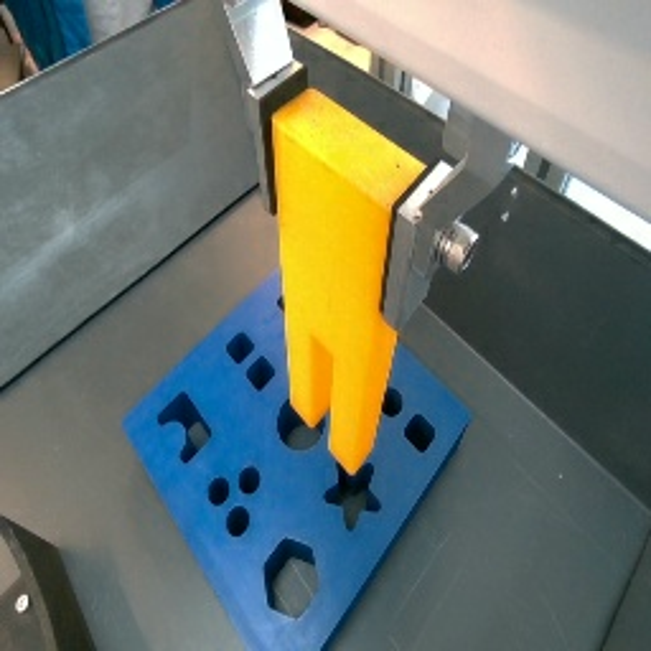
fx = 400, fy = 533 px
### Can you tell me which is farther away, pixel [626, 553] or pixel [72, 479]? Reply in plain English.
Of pixel [626, 553] and pixel [72, 479], the more remote from the camera is pixel [72, 479].

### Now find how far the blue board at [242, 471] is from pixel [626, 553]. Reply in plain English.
The straight-line distance between pixel [626, 553] and the blue board at [242, 471] is 33 cm.

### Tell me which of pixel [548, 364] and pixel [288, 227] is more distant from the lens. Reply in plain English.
As for pixel [548, 364] and pixel [288, 227], the farther away is pixel [548, 364].

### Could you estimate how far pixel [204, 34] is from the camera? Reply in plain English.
Pixel [204, 34] is at a depth of 55 cm.

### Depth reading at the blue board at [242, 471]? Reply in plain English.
The blue board at [242, 471] appears at a camera distance of 34 cm.

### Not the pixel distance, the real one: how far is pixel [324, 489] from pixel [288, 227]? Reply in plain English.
Pixel [324, 489] and pixel [288, 227] sit about 22 cm from each other.

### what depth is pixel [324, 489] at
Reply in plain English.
From the lens, pixel [324, 489] is about 32 cm away.

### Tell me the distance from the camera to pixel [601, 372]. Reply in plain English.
Relative to the camera, pixel [601, 372] sits at a depth of 35 cm.

